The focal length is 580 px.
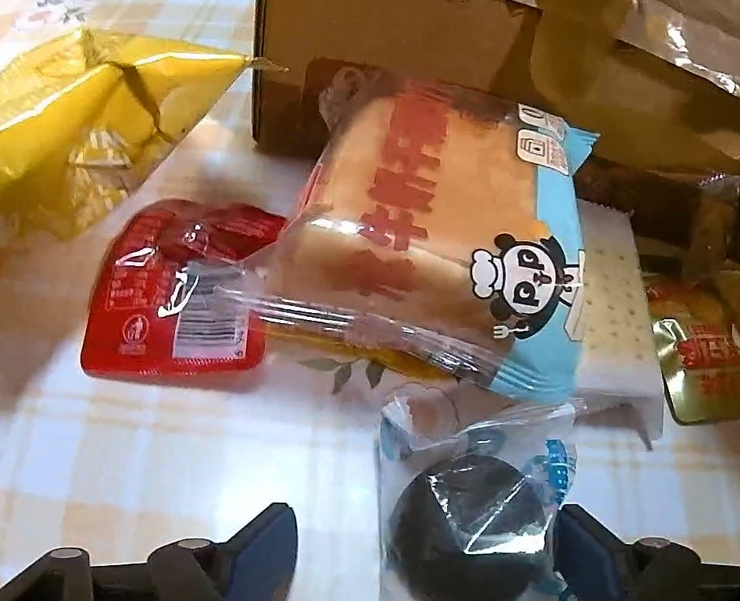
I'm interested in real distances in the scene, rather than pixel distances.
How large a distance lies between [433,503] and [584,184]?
6.32 inches

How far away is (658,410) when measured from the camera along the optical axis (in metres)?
0.176

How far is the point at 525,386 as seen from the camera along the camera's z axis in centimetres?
15.0

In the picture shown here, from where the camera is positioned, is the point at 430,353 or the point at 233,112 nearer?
the point at 430,353

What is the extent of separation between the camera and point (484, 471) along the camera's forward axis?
140mm

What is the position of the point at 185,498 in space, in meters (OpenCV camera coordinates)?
(-0.053, 0.054, 0.152)

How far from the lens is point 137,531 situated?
0.144 metres

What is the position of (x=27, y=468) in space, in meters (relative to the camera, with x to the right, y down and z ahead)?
(-0.105, 0.047, 0.149)

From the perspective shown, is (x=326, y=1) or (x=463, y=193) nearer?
(x=463, y=193)

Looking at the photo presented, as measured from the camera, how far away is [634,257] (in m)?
0.211

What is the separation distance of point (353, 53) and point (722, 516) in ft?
0.700

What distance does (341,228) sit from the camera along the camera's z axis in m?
0.140

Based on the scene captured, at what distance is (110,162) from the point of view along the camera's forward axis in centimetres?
17.1

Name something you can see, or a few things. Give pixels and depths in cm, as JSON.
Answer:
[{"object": "box", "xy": [397, 44], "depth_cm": 19.9}, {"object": "flat sachet", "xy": [170, 302], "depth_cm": 18.2}, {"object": "round cookie packet", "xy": [463, 556], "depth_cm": 13.2}, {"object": "cracker packet", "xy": [612, 318], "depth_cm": 18.9}, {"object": "bread packet", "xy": [436, 232], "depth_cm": 14.3}, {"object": "crumpled bag", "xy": [69, 138], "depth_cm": 14.8}]

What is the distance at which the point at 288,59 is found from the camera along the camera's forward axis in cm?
20.9

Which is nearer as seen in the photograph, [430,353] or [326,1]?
[430,353]

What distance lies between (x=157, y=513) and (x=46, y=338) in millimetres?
74

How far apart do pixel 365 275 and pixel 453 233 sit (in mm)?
24
